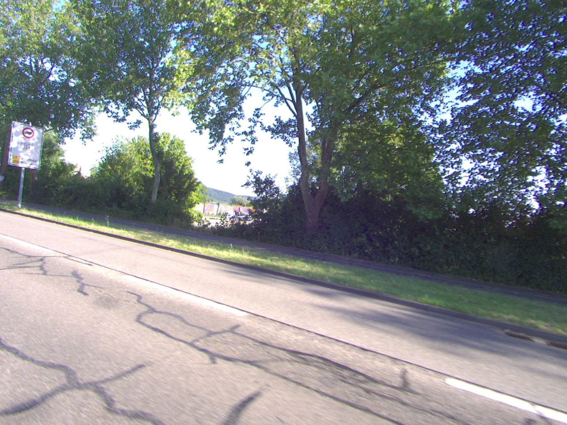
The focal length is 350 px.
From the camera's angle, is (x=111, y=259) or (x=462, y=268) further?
(x=462, y=268)

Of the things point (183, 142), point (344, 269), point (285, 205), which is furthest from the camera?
point (183, 142)

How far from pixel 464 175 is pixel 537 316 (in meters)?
6.80

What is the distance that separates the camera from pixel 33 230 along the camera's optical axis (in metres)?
12.9

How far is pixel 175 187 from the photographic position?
26.5 meters

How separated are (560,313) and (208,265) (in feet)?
31.0

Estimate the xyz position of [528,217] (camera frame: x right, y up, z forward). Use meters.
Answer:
(10.80, -0.20, 14.93)

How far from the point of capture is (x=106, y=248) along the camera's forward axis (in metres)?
10.6

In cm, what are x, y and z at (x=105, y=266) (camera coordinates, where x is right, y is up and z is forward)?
(-391, -115, 783)

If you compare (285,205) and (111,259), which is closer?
(111,259)

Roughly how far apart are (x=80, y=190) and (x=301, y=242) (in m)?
18.2

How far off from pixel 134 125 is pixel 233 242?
11240mm

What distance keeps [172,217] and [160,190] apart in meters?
3.75

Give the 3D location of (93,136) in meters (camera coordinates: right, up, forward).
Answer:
(-18.10, 6.91, 34.30)

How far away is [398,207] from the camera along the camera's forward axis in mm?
16848

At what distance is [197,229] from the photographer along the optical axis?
21271 mm

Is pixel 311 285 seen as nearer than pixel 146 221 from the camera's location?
Yes

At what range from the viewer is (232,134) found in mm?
18065

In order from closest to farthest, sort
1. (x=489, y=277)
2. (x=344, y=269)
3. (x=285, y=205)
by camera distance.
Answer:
(x=344, y=269), (x=489, y=277), (x=285, y=205)

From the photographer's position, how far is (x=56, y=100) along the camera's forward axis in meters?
27.9

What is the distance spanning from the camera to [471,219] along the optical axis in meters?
15.3

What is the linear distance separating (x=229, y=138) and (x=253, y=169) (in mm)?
2172

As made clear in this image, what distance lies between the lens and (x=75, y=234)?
1326cm
